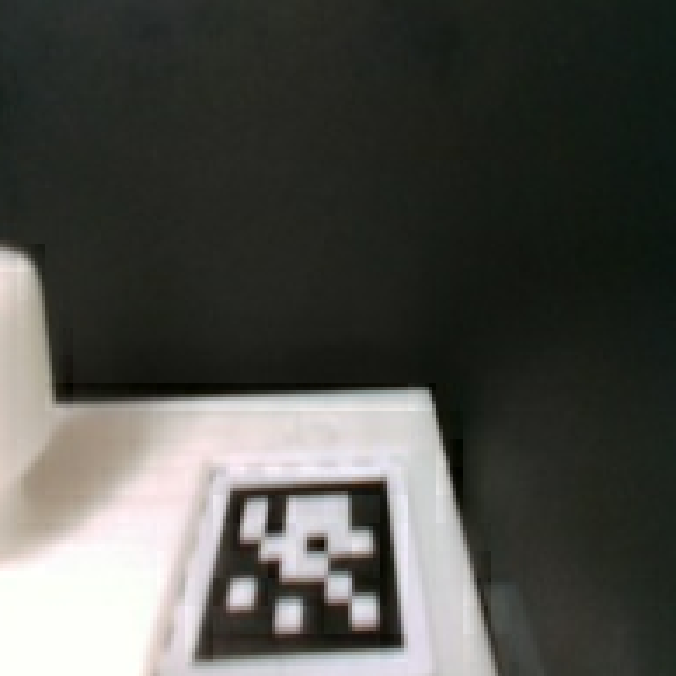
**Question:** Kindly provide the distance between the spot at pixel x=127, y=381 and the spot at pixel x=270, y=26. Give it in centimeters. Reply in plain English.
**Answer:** Best guess: 4.0 cm.

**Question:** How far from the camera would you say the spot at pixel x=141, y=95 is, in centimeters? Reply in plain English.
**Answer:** About 8.4 cm.

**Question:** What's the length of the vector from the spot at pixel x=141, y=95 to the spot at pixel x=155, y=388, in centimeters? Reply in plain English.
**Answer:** My estimate is 2.6 cm.

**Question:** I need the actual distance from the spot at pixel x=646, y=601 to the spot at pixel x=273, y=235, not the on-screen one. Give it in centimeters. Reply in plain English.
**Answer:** Straight line: 7.5 cm.

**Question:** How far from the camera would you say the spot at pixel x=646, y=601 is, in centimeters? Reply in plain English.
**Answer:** Roughly 9.7 cm.

